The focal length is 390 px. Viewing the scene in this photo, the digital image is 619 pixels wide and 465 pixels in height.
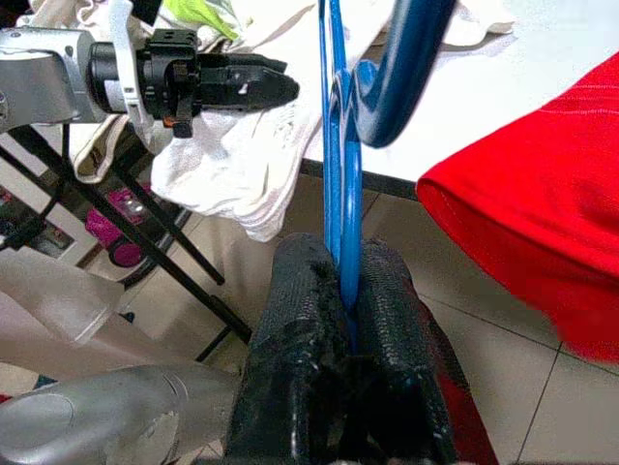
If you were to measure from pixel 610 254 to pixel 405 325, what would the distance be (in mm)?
141

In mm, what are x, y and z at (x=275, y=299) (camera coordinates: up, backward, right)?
(-12, -67, -6)

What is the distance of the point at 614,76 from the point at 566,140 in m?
0.045

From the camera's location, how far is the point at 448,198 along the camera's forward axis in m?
0.203

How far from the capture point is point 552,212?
0.569ft

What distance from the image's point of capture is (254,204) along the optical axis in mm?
279

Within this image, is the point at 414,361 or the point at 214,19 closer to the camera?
the point at 414,361

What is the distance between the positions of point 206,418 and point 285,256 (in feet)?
1.377

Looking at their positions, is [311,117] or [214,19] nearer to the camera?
[311,117]

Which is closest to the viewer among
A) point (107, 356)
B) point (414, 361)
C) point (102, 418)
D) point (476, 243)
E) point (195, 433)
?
point (414, 361)

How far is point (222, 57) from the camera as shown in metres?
0.267

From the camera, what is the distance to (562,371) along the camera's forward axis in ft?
2.362

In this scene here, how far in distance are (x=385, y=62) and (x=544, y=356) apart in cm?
86.5

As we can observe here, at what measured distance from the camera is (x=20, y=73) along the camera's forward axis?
0.241 meters

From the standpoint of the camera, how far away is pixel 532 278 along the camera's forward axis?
0.191 meters

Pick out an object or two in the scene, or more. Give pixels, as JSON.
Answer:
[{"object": "wire", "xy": [341, 193]}]

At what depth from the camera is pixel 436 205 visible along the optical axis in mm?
209

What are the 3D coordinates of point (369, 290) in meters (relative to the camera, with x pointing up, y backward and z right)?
(-0.011, -0.070, 0.011)
